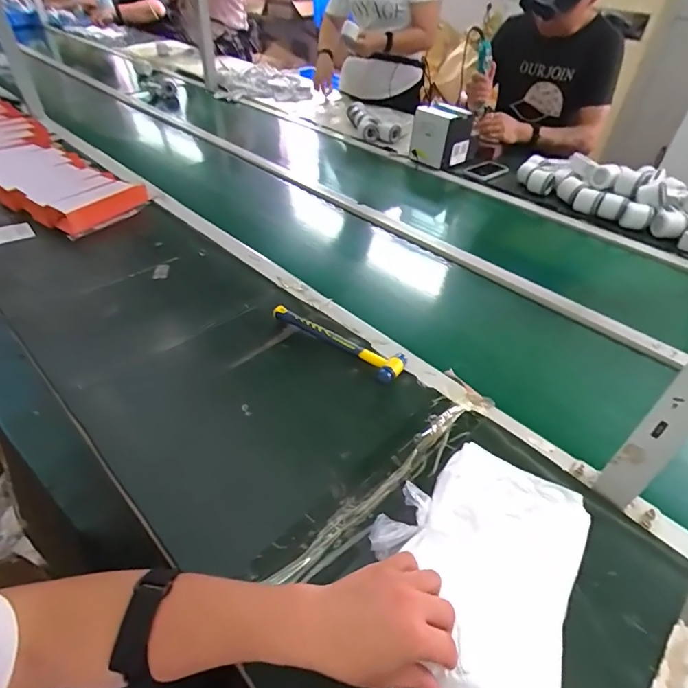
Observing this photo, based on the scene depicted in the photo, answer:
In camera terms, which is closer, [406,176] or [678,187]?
[678,187]

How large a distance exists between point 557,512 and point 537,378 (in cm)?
46.8

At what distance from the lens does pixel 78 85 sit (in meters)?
1.918

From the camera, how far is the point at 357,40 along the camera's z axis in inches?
61.43

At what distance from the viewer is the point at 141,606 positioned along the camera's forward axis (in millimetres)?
328

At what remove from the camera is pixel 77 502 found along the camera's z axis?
133.7cm

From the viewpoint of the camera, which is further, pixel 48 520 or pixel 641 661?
pixel 48 520

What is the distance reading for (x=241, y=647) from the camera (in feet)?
1.082

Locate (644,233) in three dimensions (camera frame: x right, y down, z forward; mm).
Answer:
(720, -266, 1051)

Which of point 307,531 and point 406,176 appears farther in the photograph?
point 406,176

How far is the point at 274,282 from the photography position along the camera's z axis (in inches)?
33.82

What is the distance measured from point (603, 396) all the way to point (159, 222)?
99.7 centimetres

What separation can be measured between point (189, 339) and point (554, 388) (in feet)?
2.280

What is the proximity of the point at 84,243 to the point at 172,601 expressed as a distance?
864 millimetres

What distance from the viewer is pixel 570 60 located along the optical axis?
1.371 meters

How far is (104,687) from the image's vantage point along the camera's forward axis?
0.333 m

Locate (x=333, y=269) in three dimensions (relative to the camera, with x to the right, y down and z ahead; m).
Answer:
(-0.046, -0.325, 1.917)

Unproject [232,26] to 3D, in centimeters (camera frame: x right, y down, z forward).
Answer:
(-56.2, -160.0, 221.1)

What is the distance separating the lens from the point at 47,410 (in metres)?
1.470

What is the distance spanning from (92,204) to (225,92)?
44.41 inches

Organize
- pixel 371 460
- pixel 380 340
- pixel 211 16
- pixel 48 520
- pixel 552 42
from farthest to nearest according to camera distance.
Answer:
pixel 211 16 → pixel 552 42 → pixel 48 520 → pixel 380 340 → pixel 371 460

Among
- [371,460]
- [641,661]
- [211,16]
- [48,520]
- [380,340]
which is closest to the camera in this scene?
[641,661]

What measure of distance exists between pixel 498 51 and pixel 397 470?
1534 mm
